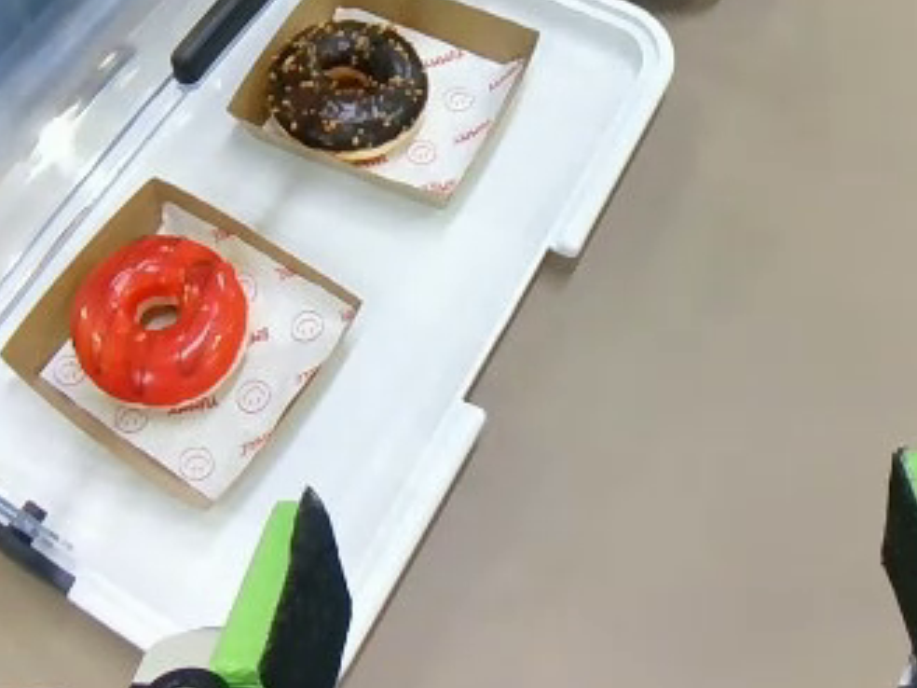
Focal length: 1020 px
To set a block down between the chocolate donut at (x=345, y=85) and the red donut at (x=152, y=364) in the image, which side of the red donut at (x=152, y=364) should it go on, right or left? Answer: Right.
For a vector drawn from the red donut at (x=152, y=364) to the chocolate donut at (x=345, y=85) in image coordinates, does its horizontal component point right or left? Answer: Right.
